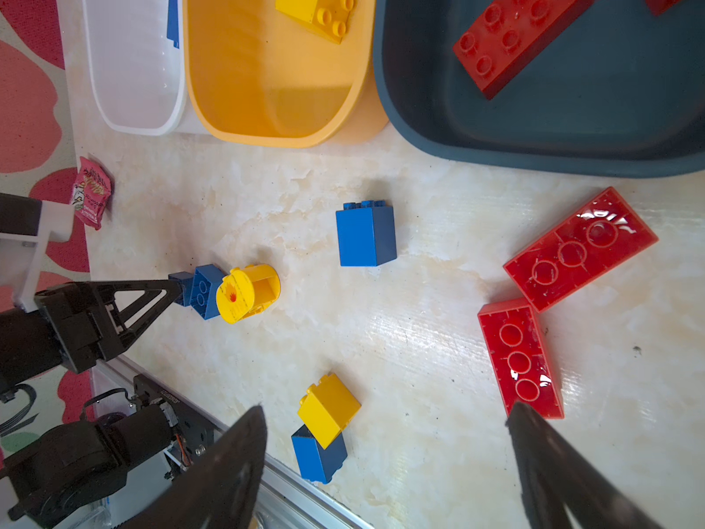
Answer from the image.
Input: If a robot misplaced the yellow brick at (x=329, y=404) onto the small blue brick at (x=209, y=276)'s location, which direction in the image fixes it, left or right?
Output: right
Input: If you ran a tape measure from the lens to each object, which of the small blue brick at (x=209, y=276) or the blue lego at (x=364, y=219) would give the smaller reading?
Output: the blue lego
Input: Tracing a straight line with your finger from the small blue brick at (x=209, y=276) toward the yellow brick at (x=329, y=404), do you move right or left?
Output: right
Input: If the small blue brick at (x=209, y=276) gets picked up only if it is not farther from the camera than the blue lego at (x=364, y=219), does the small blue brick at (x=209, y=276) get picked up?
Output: no
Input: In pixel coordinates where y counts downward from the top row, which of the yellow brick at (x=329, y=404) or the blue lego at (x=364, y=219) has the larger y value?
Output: the yellow brick
